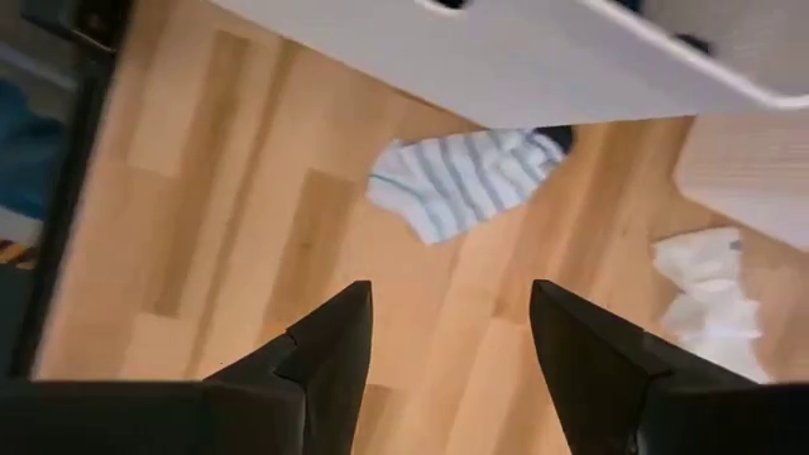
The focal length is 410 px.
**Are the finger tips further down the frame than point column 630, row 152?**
yes

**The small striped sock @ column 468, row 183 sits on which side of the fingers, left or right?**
right

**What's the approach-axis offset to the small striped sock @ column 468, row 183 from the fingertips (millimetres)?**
208

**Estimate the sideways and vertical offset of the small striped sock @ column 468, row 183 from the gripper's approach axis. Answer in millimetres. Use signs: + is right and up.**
33, -21

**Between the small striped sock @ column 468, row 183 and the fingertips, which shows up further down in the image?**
the fingertips

